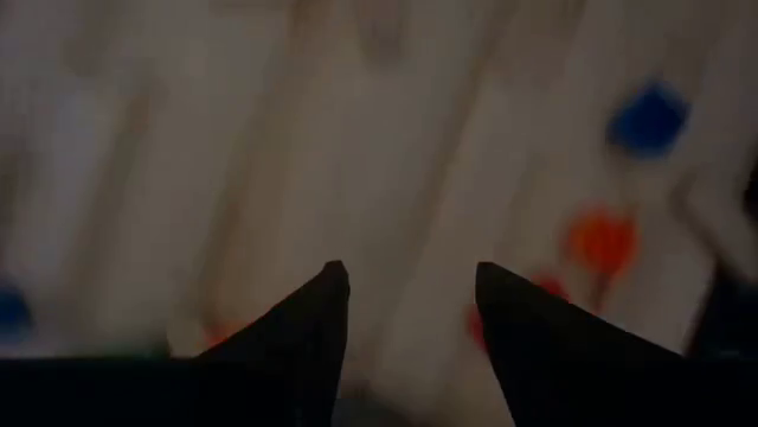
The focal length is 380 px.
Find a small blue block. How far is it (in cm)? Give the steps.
Location: (646, 126)
Edges: (630, 103), (671, 145)
Span in pixels = sqrt((671 - 630)**2 + (145 - 103)**2) = 59 px
True span ~ 3.7 cm
Depth = focal length * true span / span in pixels = 380 * 3.7 / 59 = 23.8 cm
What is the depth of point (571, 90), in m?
0.262
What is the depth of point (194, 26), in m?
0.262
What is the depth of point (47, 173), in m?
0.264
